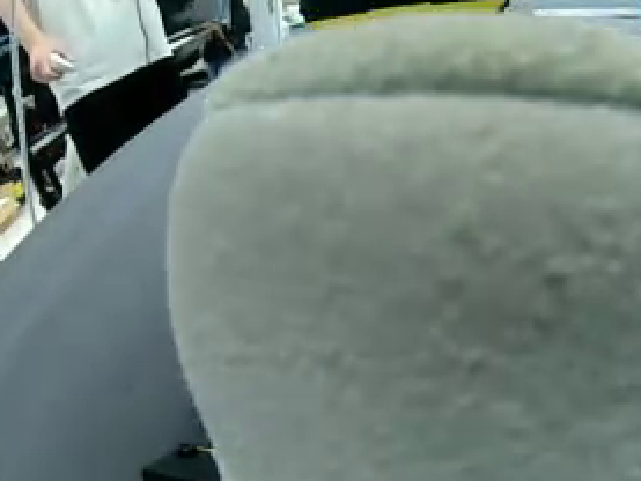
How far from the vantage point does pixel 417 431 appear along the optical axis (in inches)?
1.68

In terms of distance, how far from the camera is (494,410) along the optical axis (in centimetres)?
4.0

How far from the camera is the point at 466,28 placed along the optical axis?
0.138 feet

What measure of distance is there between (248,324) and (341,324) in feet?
0.034

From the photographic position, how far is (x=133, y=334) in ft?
0.731

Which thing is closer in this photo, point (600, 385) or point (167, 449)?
point (600, 385)

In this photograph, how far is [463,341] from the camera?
0.132 feet

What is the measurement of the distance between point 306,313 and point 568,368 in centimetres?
2.4

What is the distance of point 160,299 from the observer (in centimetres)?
24.1

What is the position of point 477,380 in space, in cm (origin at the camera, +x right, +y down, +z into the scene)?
(1.3, 1.3, 4.0)

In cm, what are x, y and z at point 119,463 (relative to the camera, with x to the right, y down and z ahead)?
(-8.2, 7.8, 15.9)

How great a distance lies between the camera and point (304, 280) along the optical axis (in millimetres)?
46

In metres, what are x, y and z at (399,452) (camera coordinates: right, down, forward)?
(0.007, 0.020, 0.044)

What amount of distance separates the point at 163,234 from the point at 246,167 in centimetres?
27.4

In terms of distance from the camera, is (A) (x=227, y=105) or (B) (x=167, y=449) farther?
(B) (x=167, y=449)

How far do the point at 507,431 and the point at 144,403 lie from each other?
0.572 feet

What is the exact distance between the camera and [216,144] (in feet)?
0.163

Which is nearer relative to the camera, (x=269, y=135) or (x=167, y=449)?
(x=269, y=135)

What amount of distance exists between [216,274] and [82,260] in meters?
0.307

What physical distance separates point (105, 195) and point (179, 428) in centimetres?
30.4

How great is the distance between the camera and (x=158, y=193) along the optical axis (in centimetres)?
36.8
